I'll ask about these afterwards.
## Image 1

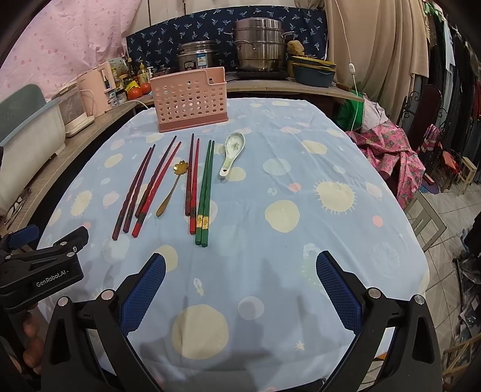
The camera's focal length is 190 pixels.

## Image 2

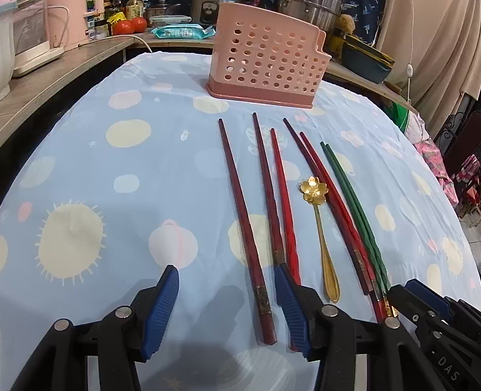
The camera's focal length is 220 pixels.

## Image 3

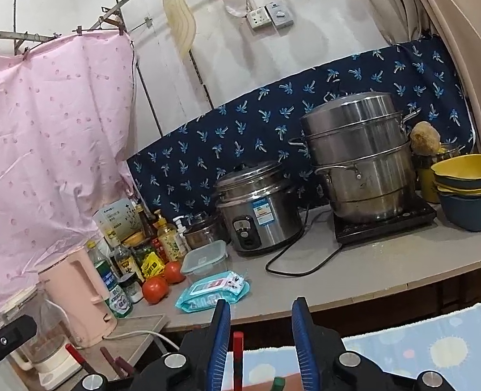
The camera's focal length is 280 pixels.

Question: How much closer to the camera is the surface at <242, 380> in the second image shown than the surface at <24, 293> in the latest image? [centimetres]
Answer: 38.9 cm

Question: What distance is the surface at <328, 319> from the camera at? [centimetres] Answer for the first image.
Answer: 13.8 cm

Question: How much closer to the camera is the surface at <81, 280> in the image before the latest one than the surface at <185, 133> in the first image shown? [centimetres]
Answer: 29.8 cm

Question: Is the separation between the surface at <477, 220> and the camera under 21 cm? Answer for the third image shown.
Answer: No

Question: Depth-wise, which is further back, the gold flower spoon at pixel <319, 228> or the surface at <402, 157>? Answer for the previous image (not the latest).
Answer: The surface at <402, 157>

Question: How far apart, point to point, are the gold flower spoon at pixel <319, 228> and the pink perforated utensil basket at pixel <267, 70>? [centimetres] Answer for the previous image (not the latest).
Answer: 23.5 cm

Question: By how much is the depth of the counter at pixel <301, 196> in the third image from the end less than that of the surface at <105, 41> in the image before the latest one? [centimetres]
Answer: 16.9 cm

